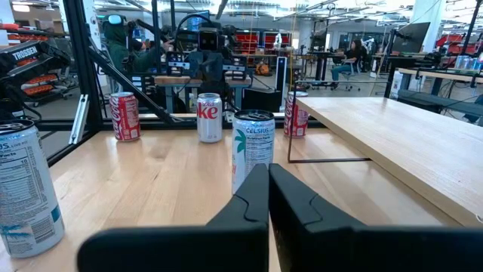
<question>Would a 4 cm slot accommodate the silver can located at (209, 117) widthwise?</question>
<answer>no</answer>
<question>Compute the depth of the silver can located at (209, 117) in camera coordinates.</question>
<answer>61 cm.</answer>
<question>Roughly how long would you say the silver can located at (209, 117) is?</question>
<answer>It measures roughly 13 cm.</answer>
